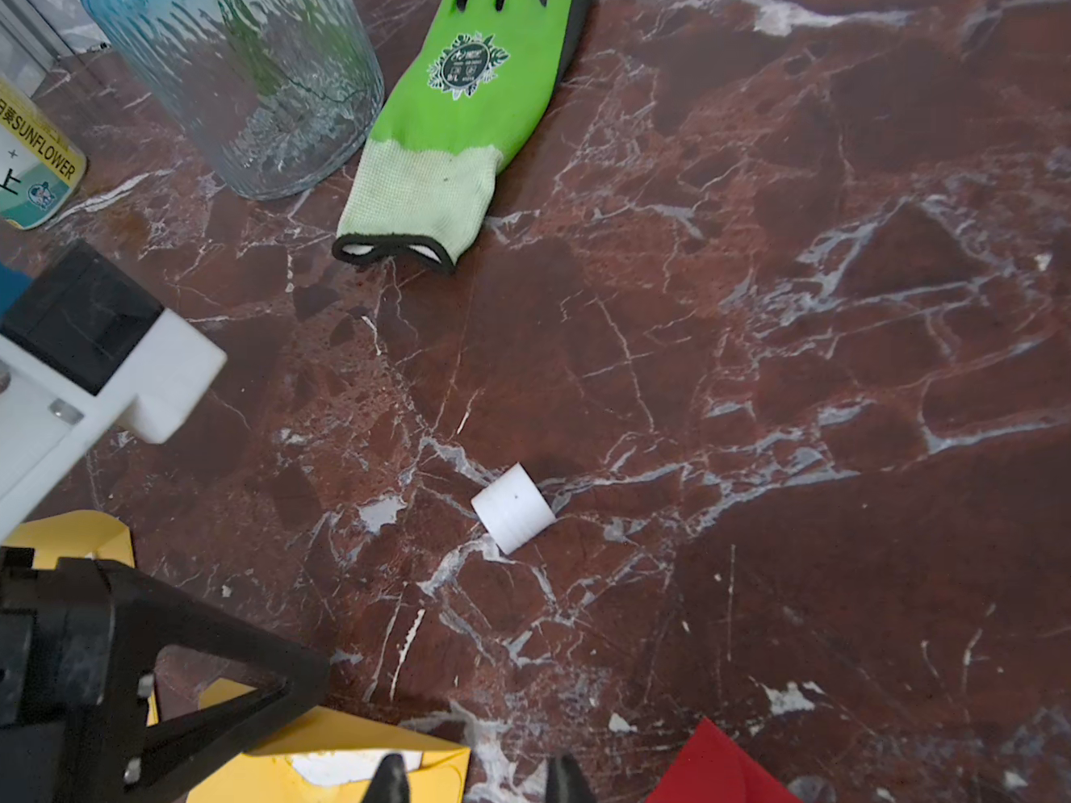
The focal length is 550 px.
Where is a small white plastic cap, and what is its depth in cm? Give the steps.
Location: (516, 514)
Opposite edges: (493, 482), (531, 537)
Size in the image = √((531 − 493)² + (537 − 482)²) = 67 px
Real size ≈ 2.3 cm
Depth = focal length × real size ÷ size in the image = 550 × 2.3 ÷ 67 = 18.9 cm
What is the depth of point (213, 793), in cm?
20.7
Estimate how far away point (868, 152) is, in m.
0.225
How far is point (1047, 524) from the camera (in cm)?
16.0
